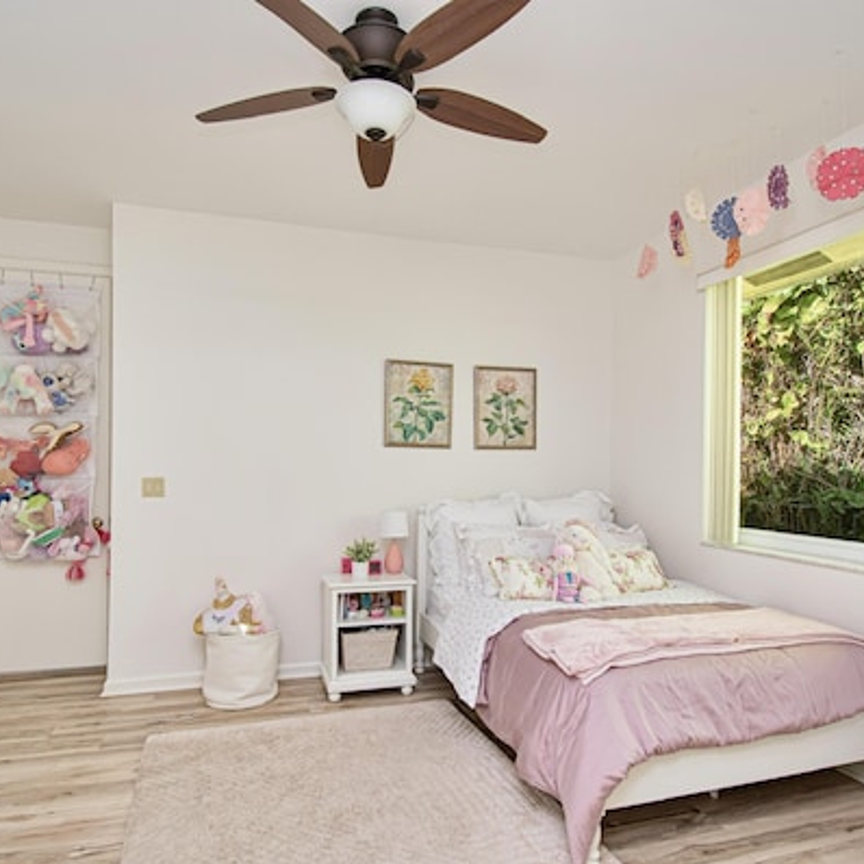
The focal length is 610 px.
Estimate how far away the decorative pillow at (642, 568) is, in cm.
317.3
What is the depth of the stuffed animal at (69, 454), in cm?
360.4
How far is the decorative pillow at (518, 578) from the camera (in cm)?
300.3
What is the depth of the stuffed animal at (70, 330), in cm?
361.3
